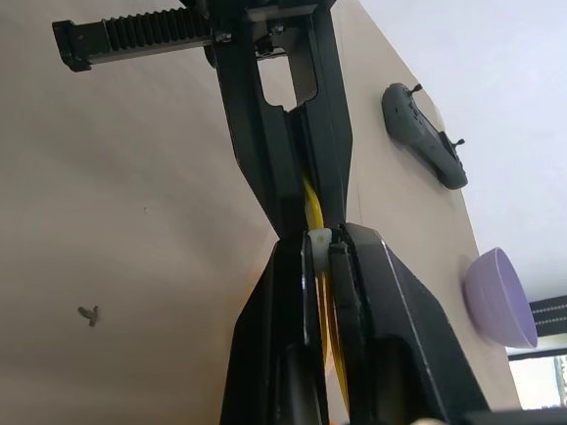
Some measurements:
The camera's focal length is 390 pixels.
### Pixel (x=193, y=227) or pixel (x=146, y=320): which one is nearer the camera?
Pixel (x=146, y=320).

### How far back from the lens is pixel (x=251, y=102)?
Approximately 10.6cm.

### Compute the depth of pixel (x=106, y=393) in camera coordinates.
Approximately 12.2cm.

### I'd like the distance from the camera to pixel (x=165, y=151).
Approximately 17.1cm.

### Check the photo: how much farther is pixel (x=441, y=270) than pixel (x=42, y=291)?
Approximately 30.1cm.

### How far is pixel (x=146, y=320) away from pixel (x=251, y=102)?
Approximately 8.6cm.

